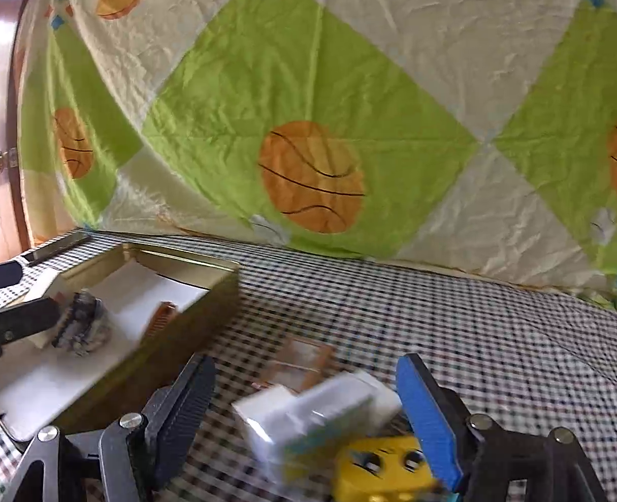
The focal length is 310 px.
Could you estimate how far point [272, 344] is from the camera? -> ~29.1 cm
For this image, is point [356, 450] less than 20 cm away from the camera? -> yes
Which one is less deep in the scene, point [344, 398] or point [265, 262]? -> point [344, 398]
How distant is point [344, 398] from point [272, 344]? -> ~13.7 cm
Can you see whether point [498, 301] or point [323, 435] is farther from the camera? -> point [498, 301]
